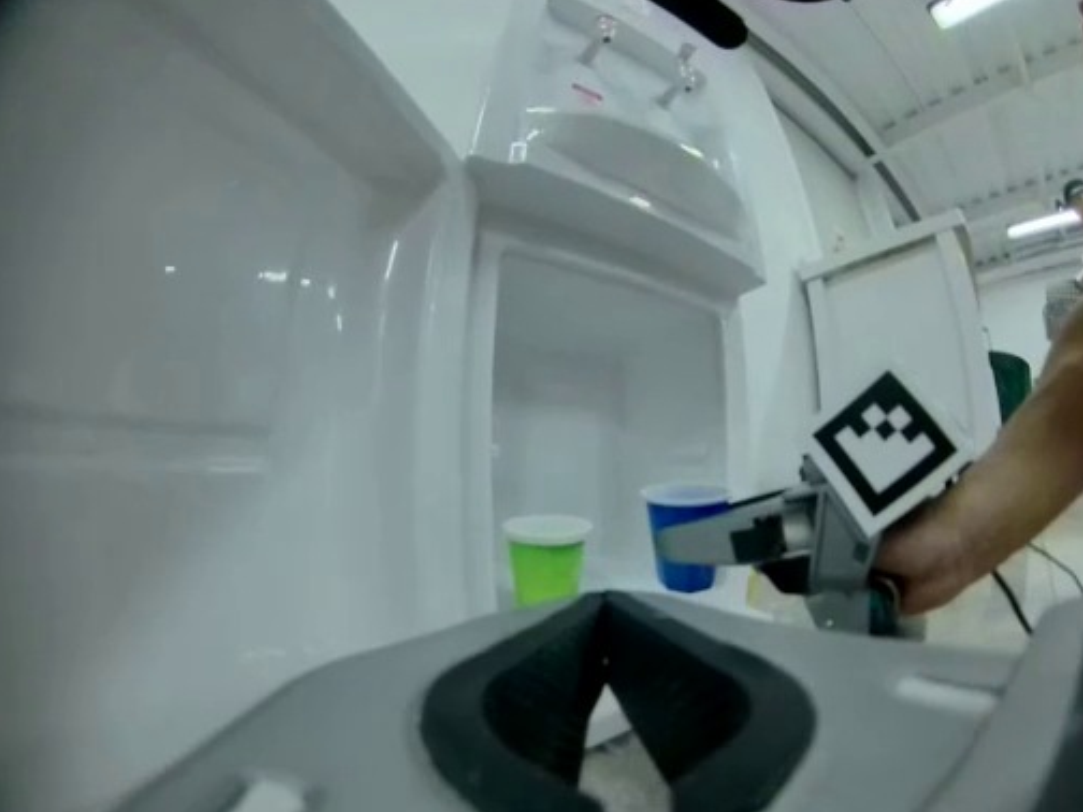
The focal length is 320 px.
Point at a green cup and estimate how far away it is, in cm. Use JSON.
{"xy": [546, 557], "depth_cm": 23.5}
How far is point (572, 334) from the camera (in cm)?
35.0
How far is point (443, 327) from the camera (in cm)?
15.6
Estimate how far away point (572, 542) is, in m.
0.243
